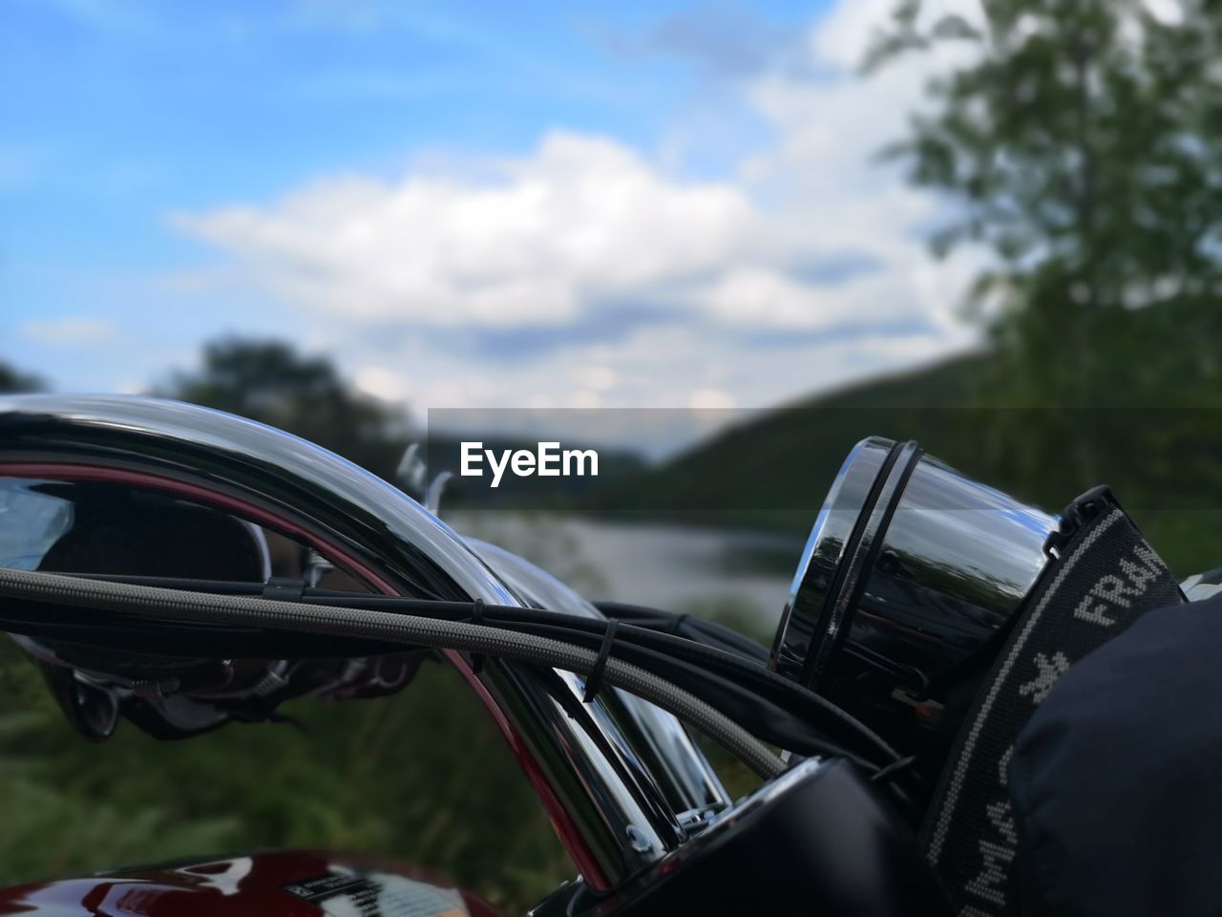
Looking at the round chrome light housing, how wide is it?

approximately 113mm

